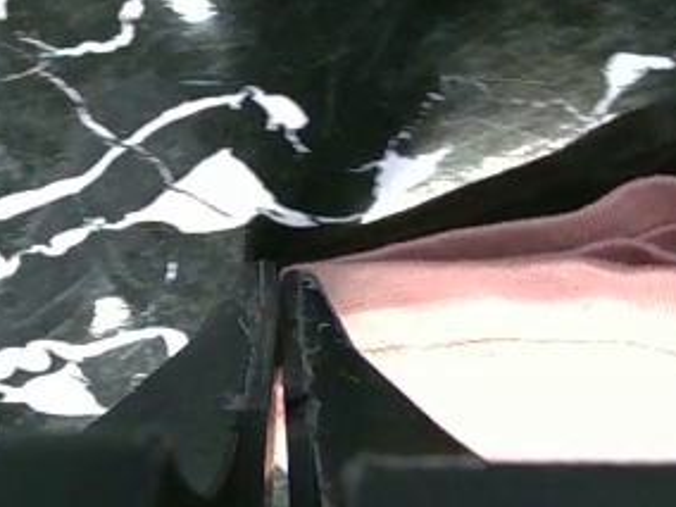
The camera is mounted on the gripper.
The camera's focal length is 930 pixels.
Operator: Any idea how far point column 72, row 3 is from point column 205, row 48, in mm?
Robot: 19 millimetres
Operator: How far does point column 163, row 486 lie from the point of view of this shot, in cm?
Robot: 4.0 centimetres.
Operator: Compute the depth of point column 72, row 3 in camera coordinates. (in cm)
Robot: Close to 12.1 centimetres.
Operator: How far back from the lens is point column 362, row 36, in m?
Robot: It's about 0.121 metres away.
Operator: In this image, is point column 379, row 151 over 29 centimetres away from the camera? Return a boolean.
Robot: false
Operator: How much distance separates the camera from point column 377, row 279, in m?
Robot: Approximately 0.144 metres.
